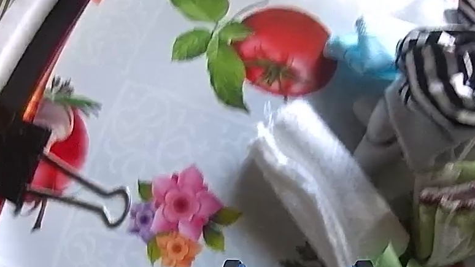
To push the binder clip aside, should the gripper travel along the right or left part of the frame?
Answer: left
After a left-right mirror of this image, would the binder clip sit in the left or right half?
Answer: right
